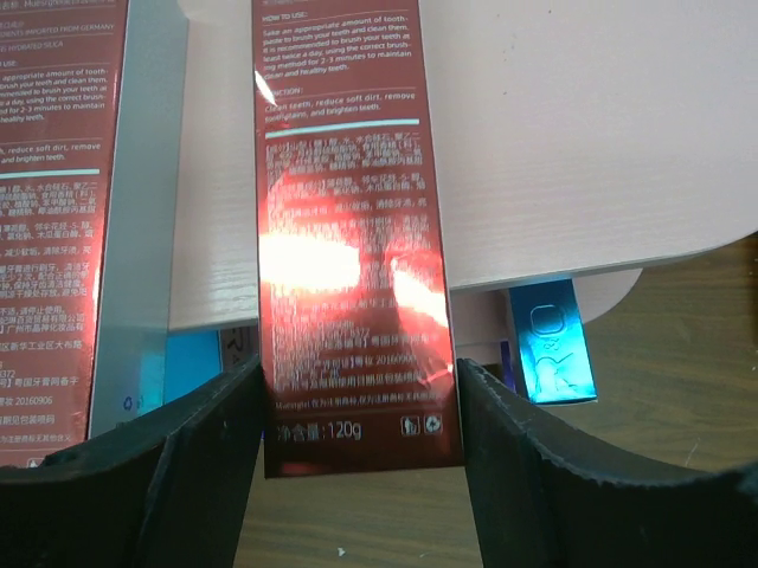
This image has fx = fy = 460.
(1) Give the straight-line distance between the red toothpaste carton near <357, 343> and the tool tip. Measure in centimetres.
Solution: 2.2 centimeters
